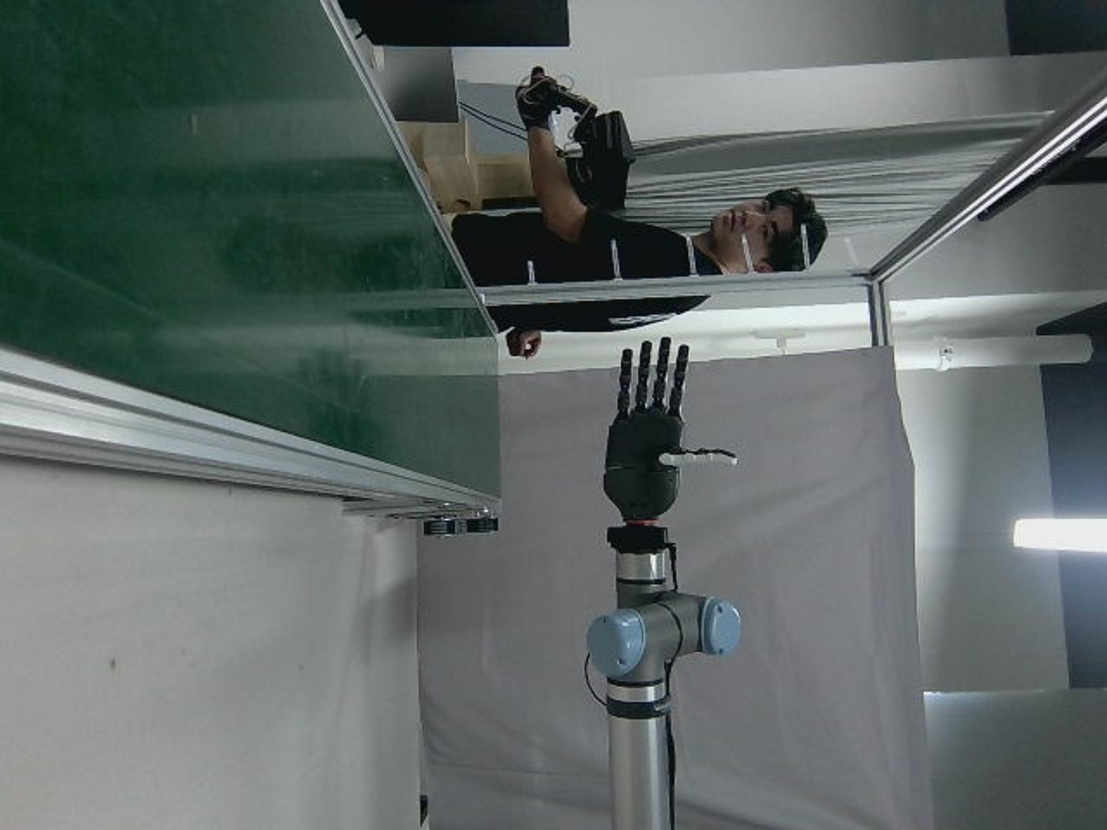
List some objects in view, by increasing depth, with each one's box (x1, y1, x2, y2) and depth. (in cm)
1. aluminum frame: [0, 349, 500, 515], 21.7 cm
2. aluminum frame: [477, 71, 1107, 346], 92.7 cm
3. black motion capture glove: [604, 337, 737, 522], 117.1 cm
4. gray fabric curtain: [419, 349, 931, 830], 145.7 cm
5. gray fabric curtain: [626, 114, 1045, 235], 261.4 cm

